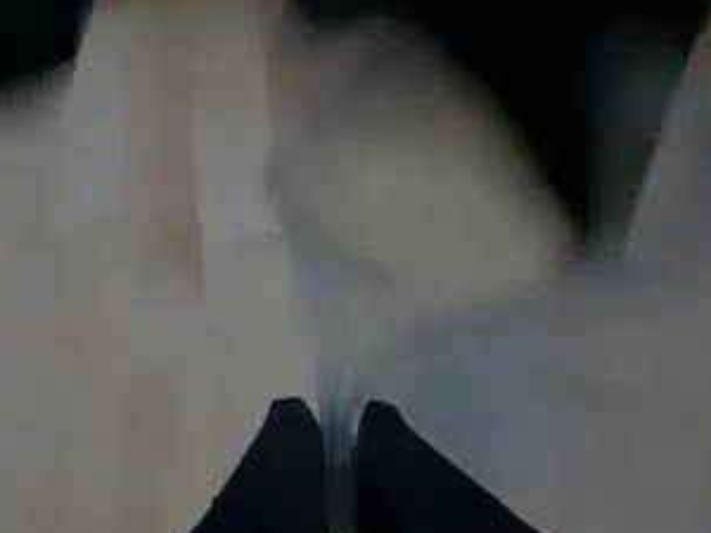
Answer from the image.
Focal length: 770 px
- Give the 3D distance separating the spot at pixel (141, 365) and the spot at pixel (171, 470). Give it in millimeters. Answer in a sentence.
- I'd say 55 mm.
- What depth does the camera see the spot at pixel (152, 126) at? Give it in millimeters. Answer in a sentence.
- It's 426 mm away.
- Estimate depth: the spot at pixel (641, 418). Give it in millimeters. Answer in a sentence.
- Its depth is about 293 mm.
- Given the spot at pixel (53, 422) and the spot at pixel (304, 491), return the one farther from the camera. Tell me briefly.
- The spot at pixel (53, 422), I'd say.
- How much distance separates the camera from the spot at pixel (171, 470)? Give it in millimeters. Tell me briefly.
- Roughly 325 mm from the viewpoint.
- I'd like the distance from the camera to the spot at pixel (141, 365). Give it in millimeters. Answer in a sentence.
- That's 354 mm.
